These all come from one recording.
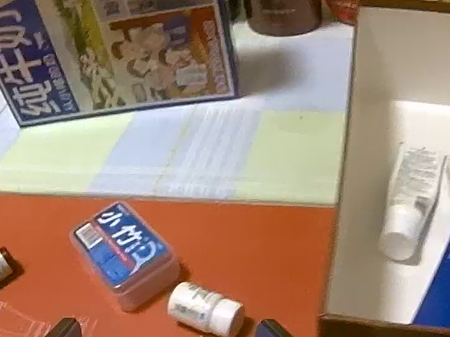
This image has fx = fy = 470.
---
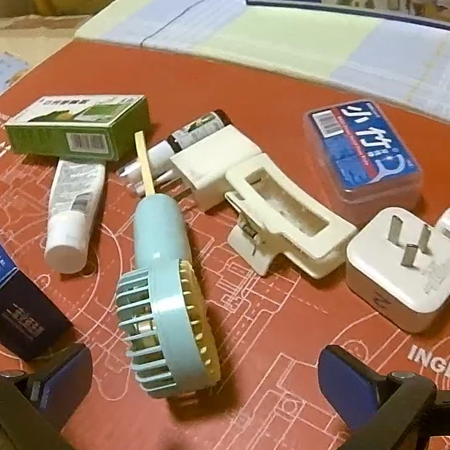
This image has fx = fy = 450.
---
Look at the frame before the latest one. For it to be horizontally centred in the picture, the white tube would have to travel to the left.
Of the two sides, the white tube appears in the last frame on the left.
